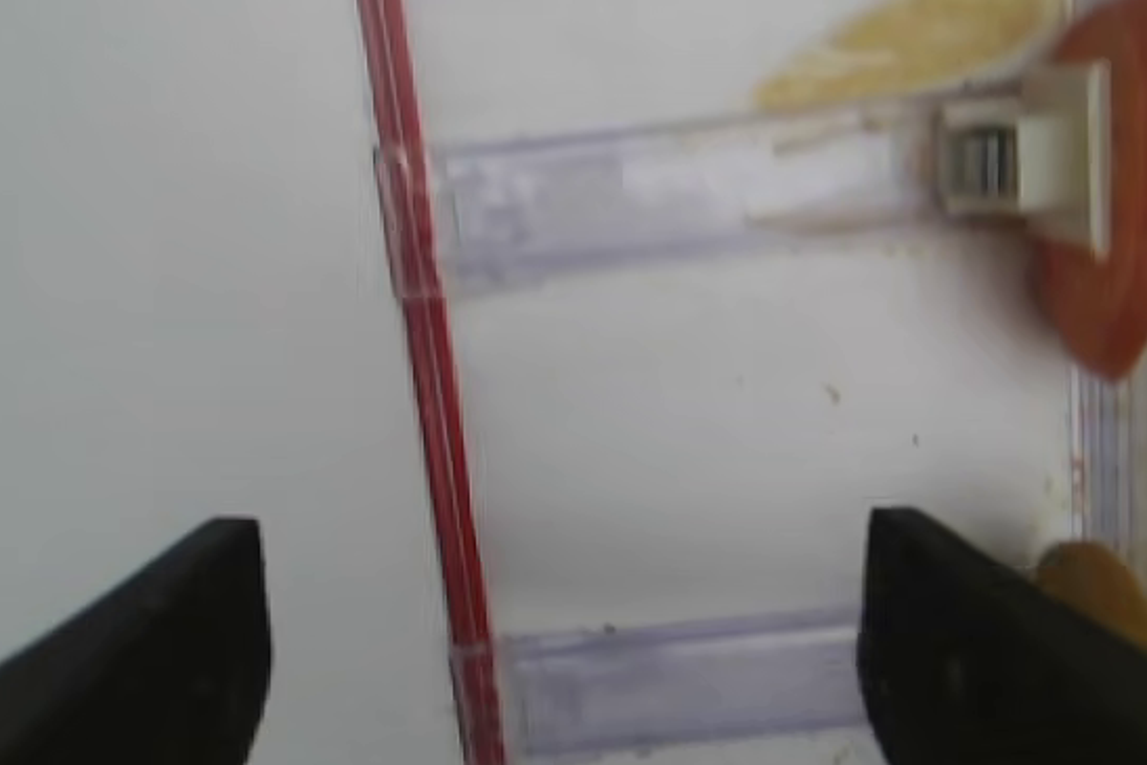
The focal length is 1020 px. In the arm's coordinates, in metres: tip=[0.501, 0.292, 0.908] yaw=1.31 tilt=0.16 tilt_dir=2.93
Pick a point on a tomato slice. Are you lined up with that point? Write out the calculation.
Tomato slice: pixel (1108, 304)
Where the gripper would land: (560, 340)
Offset right in the image ≈ 0.110 m
Offset up in the image ≈ 0.017 m
Image right, in the arm's axes = (cos(yaw), sin(yaw)) = (cos(1.31), sin(1.31)) = (0.258, 0.966)
Image up, in the arm's axes = (-sin(yaw), cos(yaw)) = (-0.966, 0.258)
Move = offset right × image right + offset up × image up = 0.110 × (0.258, 0.966) + 0.017 × (-0.966, 0.258) = (0.012, 0.111) m
Target = tip + move = (0.501, 0.292) + (0.012, 0.111) = (0.513, 0.403) m
Distance to move = √(0.012² + 0.111²) = 0.112 m
Lined up (within 0.02 m)? 0.112 ≥ 0.02, so no
